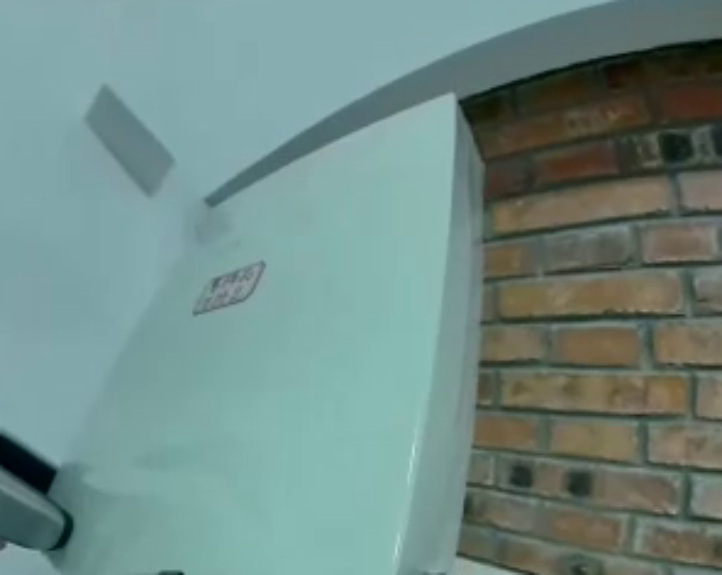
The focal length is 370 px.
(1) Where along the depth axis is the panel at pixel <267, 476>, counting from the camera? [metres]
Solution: approximately 0.089 meters
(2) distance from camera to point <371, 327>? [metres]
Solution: approximately 0.110 meters
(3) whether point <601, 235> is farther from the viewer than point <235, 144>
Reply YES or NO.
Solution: NO
